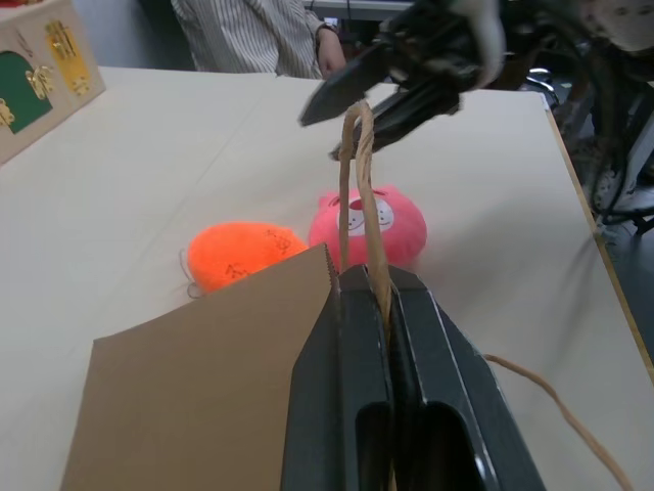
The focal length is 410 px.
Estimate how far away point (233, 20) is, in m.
0.94
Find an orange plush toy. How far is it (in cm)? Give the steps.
Pixel: (228, 253)
Edges: (190, 268), (281, 228)
Size in pixels = √((281 − 190)² + (268 − 228)²) = 99 px
Physical size ≈ 7.7 cm
Depth = focal length × physical size / size in pixels = 410 × 7.7 / 99 = 31.9 cm
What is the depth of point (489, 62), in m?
0.21
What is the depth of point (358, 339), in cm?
6.4
